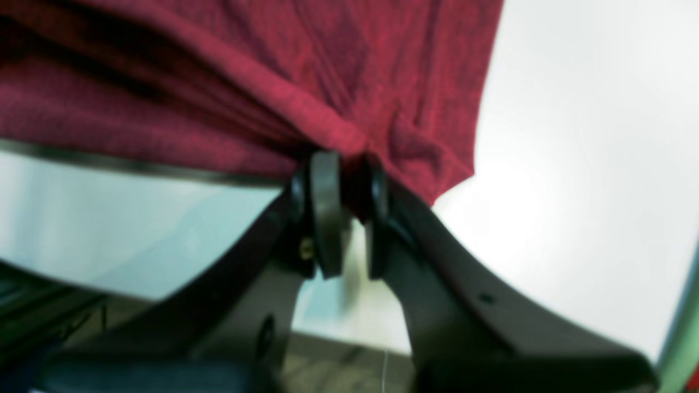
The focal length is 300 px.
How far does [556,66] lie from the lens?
131 millimetres

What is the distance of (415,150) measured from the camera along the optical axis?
0.121 m

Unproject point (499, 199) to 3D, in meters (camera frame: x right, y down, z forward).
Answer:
(0.068, 0.001, 0.137)

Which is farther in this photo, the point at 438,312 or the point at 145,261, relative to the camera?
the point at 145,261

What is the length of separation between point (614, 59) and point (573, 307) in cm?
11.6

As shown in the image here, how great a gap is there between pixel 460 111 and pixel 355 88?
0.146ft

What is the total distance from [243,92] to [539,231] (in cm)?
14.2

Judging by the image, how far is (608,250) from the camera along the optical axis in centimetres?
14.2

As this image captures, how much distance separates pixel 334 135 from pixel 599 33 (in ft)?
0.418

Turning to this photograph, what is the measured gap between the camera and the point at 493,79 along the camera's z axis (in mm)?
130

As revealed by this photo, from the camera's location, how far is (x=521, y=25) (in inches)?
5.06

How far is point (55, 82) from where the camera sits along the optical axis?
115mm

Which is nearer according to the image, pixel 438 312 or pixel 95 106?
pixel 438 312

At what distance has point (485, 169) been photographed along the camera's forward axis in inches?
5.32

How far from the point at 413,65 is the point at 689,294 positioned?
17.9 centimetres

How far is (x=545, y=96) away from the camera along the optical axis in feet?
0.435

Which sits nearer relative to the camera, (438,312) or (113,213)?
(438,312)

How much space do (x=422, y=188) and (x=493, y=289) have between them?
0.068 meters

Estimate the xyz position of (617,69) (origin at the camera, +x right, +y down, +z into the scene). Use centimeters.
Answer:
(12.0, -5.7, 13.3)

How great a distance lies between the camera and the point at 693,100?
136 millimetres

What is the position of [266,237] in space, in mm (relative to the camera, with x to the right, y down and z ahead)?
(-21, 10, 74)
